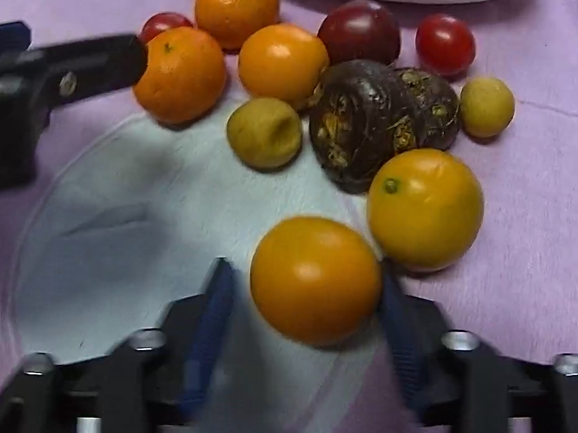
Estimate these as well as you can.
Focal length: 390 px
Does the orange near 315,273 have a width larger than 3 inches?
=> No
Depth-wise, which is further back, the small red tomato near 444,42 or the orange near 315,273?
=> small red tomato
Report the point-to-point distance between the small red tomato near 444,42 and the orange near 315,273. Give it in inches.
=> 5.0
